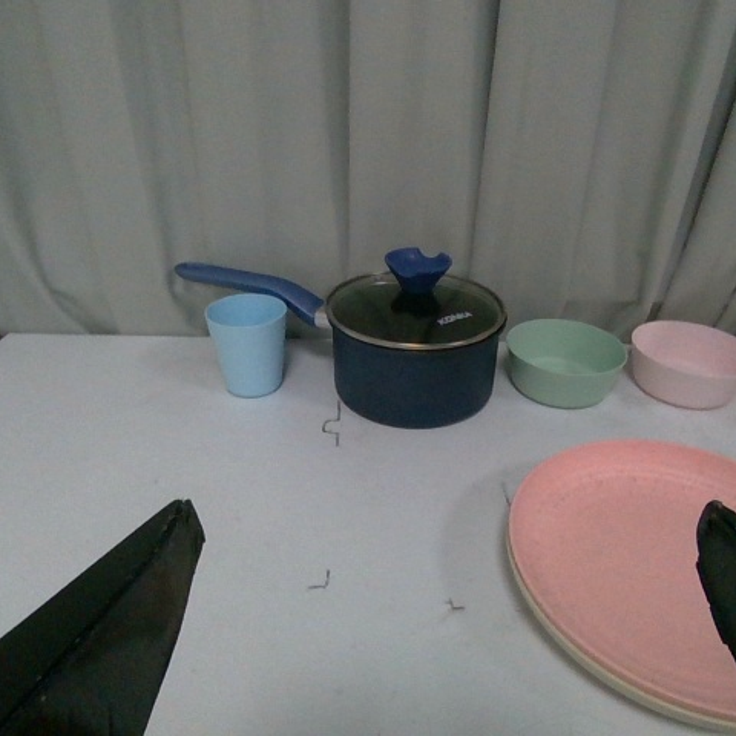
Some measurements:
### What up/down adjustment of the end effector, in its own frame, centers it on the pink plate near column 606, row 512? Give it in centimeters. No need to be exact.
down 25 centimeters

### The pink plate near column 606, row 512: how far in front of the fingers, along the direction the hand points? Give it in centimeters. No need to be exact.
roughly 27 centimeters

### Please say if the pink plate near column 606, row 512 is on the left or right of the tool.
right

